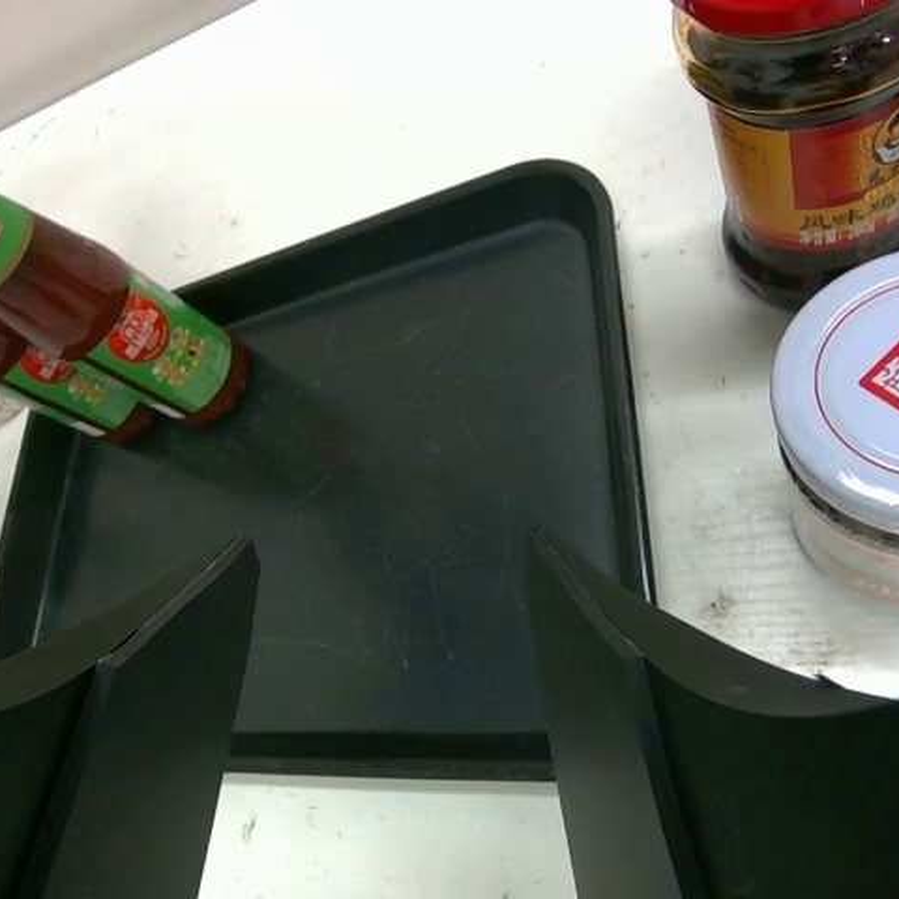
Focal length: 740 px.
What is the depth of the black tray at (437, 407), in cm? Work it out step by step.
Physical size: about 23.5 cm
Edge pixels: (308, 771), (322, 239)
Apparent size = sqrt((322 - 308)^2 + (771 - 239)^2) = 532 px
Depth = focal length * physical size / apparent size = 740 * 23.5 / 532 = 32.7 cm
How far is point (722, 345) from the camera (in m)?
0.267
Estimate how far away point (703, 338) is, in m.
0.271
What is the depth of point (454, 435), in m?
0.308
